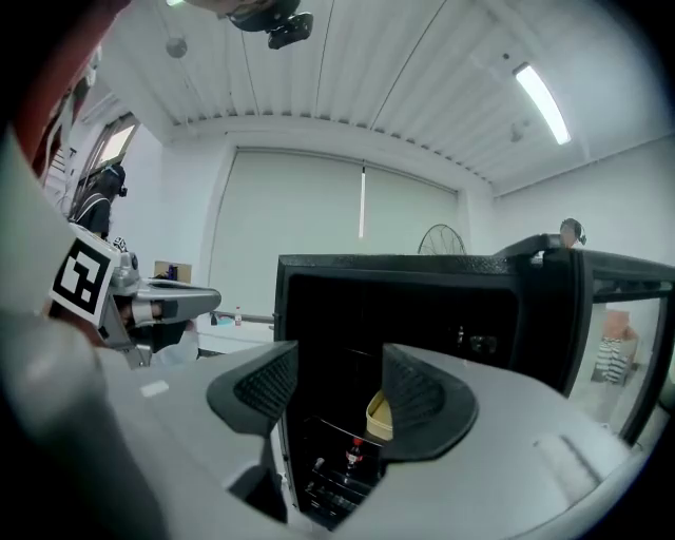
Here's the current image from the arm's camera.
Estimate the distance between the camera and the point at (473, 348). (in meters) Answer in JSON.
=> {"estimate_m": 0.16}
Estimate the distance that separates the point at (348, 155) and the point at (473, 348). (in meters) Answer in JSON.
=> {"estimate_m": 2.28}
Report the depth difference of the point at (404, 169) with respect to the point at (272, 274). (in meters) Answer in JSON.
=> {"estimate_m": 0.28}
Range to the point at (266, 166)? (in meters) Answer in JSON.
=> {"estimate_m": 1.66}
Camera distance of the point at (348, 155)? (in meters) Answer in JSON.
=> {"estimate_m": 1.83}
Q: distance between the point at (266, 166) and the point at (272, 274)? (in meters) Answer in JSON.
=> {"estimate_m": 1.33}
